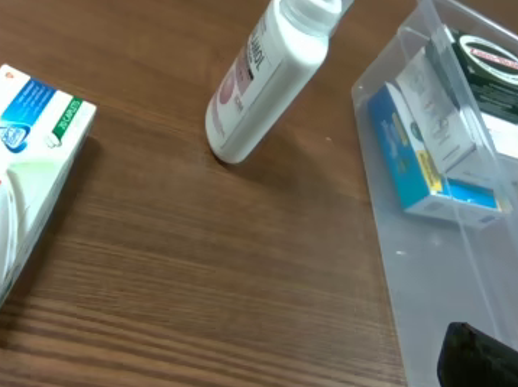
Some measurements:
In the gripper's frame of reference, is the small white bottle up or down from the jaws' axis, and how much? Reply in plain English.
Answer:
You need 2.7 centimeters up.
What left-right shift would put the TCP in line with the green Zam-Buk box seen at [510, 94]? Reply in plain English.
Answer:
About 19.9 centimeters to the right.
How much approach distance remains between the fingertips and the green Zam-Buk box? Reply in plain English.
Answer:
23.9 centimeters along the approach axis.
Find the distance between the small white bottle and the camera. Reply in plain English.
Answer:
It's roughly 23.3 centimeters from the lens.
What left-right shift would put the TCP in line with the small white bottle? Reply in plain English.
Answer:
Around 3.4 centimeters to the right.
